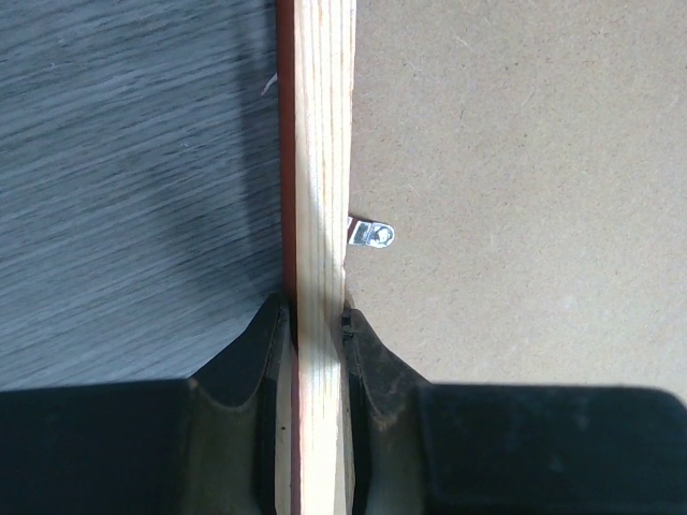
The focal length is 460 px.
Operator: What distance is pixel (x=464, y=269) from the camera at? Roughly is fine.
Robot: 17 centimetres
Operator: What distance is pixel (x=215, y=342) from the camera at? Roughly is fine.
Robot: 15 centimetres
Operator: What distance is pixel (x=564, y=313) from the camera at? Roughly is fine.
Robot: 20 centimetres
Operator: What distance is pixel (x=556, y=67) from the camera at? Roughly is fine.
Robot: 14 centimetres
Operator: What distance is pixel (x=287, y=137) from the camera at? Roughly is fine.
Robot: 12 centimetres
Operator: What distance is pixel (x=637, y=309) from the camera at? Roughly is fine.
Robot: 22 centimetres
